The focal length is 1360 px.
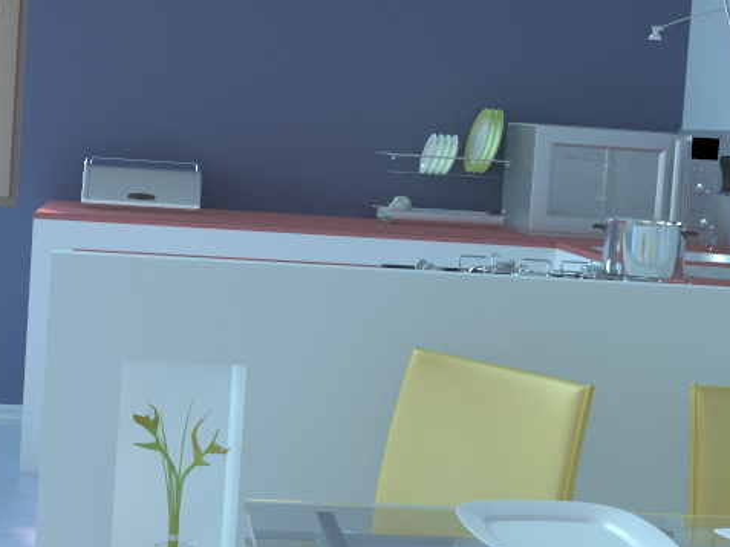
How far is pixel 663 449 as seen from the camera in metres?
2.50

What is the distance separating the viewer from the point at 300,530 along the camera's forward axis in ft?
5.04

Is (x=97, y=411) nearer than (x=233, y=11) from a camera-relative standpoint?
Yes

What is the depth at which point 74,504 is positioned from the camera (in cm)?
235

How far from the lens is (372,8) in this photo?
4.52m

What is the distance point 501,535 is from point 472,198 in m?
3.15

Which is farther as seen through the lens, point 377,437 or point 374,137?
point 374,137

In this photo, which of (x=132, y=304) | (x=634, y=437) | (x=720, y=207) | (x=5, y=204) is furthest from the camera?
(x=5, y=204)

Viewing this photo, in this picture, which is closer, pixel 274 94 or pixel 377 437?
pixel 377 437

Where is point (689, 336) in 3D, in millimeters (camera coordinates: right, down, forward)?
(583, 111, 2483)

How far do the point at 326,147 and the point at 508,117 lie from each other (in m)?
0.63

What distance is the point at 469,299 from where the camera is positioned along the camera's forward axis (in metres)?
2.41

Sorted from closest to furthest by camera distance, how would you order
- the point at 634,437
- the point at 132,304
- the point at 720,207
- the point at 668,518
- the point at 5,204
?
the point at 668,518, the point at 132,304, the point at 634,437, the point at 720,207, the point at 5,204

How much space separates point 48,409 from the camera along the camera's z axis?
232cm

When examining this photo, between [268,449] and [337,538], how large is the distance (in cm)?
88

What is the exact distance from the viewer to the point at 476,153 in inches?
177

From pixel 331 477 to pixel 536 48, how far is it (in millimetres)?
2564

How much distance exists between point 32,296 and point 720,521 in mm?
2575

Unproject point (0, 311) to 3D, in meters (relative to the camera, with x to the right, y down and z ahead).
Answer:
(-1.20, 0.13, 4.45)

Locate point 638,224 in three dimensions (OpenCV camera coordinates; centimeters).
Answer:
(52, -9, 261)

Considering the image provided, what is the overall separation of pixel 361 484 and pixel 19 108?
250cm

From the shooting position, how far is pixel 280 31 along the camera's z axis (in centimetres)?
449

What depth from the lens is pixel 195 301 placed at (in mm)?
2338
